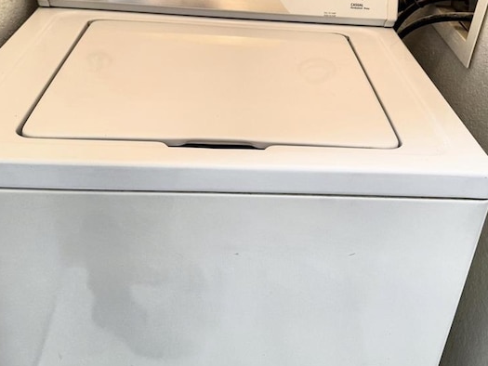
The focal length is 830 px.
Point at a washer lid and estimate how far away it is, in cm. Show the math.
Location: (212, 87)
Edge pixels: (50, 84), (376, 96)
Size in pixels = √((376 − 50)² + (96 − 84)²) = 326 px
True size ≈ 50.0 cm
Distance = focal length × true size ÷ size in pixels = 830 × 50.0 ÷ 326 = 127.3 cm
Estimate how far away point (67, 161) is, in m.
1.100
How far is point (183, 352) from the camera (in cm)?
124.6
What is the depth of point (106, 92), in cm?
124.2
